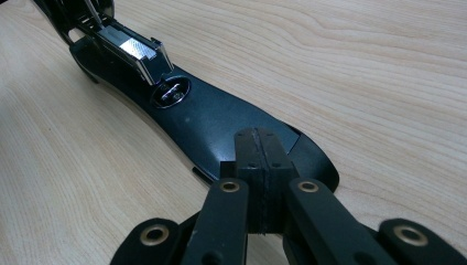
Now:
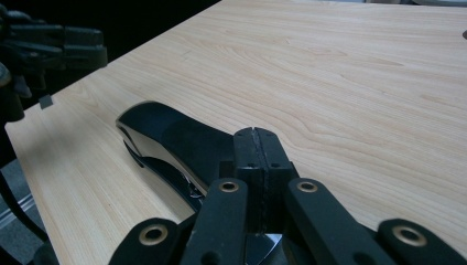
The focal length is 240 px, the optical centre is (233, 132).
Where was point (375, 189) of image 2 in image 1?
[421, 91]
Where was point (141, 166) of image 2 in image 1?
[95, 82]
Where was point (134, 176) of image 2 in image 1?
[85, 93]
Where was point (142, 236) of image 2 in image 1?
on the gripper
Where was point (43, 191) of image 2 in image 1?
out of view
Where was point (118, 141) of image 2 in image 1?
[67, 56]
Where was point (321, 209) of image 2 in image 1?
on the gripper
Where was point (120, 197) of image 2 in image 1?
[65, 119]
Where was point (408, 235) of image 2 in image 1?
on the gripper
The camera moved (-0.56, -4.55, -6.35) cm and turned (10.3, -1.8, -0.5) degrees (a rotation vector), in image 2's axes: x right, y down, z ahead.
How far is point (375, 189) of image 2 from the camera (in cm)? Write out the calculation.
Same point in image 1: (421, 91)
Lens distortion: small
Without the rotation = (421, 91) rotated by (-10.3, 1.8, 0.5) degrees = (431, 136)
Disparity in x = 431 - 375 = 56 px
Pixels from centre = 431 - 233 = 198 px
Depth = (focal length * move right - pixels from centre * move ahead) / disparity = (240 * (-0.56) - 198 * (-6.35)) / 56 = (-134.4 - (-1257.3)) / 56 = 1122.9 / 56 = 20.1 cm
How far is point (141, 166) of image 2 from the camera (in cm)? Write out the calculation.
Same point in image 1: (95, 82)
Lens distortion: small
Without the rotation = (95, 82) rotated by (-10.3, 1.8, 0.5) degrees = (108, 125)
Disparity in y = 125 - 166 = -41 px
Pixels from centre = 125 - 132 = -7 px
Depth = (focal length * move down - pixels from centre * move ahead) / disparity = (240 * (-4.55) - (-7) * (-6.35)) / (-41) = (-1092 - 44.45) / (-41) = -1136.45 / (-41) = 27.7 cm
